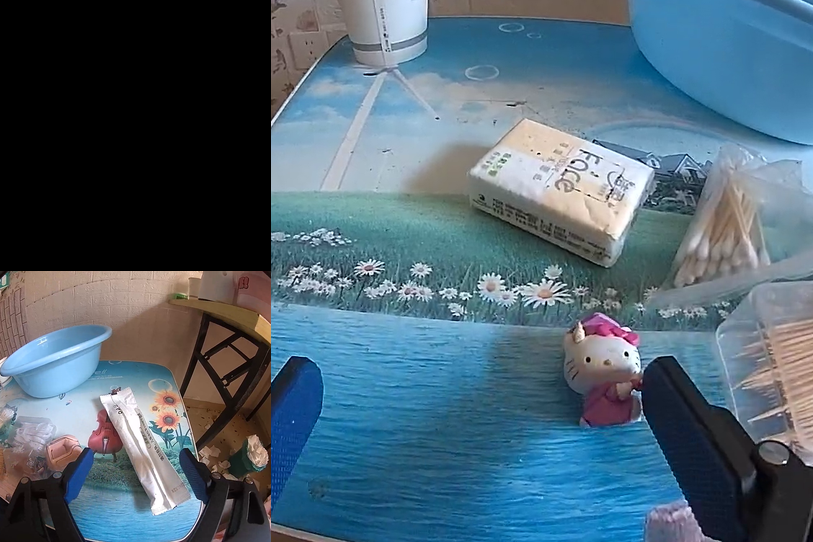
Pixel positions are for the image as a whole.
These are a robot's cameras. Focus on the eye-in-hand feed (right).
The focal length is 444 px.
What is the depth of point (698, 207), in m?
0.167
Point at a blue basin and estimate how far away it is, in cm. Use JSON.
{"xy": [757, 40], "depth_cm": 17.4}
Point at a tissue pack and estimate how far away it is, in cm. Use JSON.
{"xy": [562, 190], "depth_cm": 16.4}
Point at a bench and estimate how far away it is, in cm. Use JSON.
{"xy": [411, 444], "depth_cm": 12.6}
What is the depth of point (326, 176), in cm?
20.8
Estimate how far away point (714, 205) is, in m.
0.160
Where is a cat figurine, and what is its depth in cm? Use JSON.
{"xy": [602, 376], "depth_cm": 12.1}
